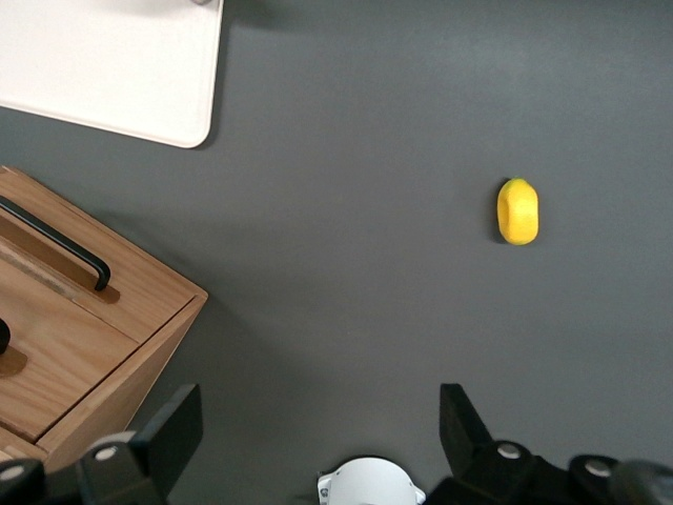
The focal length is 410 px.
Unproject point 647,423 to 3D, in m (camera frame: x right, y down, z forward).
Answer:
(0.475, 0.265, 0.623)

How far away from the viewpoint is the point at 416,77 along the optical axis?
497 mm

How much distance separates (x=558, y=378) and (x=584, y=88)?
0.409 meters

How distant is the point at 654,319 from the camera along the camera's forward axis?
570 millimetres

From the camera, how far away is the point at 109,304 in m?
0.464

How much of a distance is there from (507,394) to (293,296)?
14.26 inches

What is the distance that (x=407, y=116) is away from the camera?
51.1cm

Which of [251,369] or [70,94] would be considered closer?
[70,94]

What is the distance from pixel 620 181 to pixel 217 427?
0.709m

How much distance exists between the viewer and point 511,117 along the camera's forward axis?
0.503m

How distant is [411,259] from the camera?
568mm

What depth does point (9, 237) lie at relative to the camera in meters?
0.458

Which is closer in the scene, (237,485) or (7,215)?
(7,215)

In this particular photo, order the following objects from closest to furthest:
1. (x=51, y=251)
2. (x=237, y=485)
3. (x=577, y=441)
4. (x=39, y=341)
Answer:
(x=39, y=341) → (x=51, y=251) → (x=577, y=441) → (x=237, y=485)

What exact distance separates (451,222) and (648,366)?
0.372 m

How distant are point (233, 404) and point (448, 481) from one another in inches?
25.70

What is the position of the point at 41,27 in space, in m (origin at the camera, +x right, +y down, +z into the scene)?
(-0.378, -0.284, 0.507)

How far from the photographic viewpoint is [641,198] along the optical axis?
0.522 meters

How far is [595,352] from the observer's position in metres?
0.593

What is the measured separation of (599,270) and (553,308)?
0.080 metres

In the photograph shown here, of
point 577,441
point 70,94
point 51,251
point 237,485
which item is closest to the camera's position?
point 51,251

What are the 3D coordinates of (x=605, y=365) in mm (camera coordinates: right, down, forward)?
(393, 168, 598)

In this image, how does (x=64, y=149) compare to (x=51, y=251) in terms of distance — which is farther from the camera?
(x=64, y=149)
